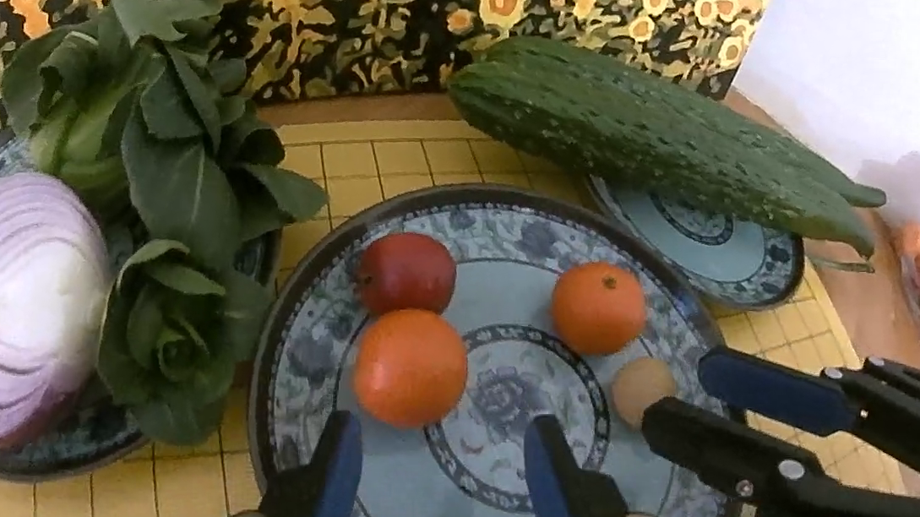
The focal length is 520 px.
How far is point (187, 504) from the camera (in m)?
0.137
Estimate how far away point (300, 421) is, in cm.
14.9
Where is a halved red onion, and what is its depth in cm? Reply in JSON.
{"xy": [9, 310], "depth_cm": 10.6}
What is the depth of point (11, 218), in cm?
11.6
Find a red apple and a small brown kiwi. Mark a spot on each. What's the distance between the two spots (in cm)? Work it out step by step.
Red apple: pixel (406, 272), depth ≈ 15.8 cm
Small brown kiwi: pixel (640, 383), depth ≈ 16.3 cm
Difference in the image plane ≈ 8.6 cm
Depth difference = 16.3 − 15.8 = 0.5 cm
Distance = √(difference in the image plane² + depth difference²) = √(8.6² + 0.5²) = 8.6 cm
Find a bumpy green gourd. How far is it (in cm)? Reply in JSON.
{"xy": [655, 145], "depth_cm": 19.7}
